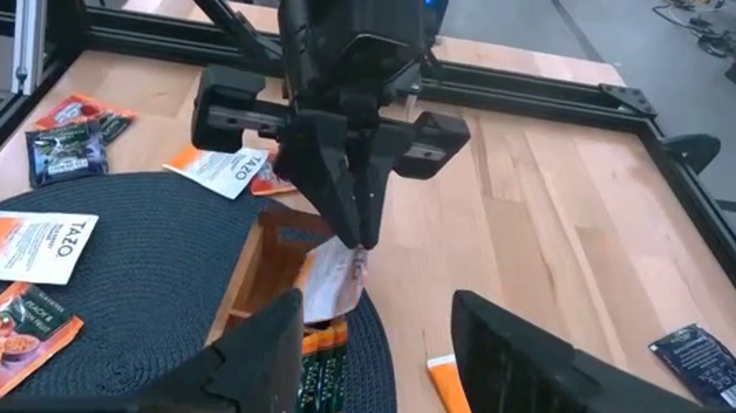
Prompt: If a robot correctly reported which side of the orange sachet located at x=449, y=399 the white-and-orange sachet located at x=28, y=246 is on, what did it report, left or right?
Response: left

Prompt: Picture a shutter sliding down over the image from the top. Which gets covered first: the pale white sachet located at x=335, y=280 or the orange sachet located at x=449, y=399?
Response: the pale white sachet

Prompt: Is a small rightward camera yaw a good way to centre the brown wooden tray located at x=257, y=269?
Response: no

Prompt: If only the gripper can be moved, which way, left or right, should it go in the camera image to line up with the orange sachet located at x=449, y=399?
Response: right

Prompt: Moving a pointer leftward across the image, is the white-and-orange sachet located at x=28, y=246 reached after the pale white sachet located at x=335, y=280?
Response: yes

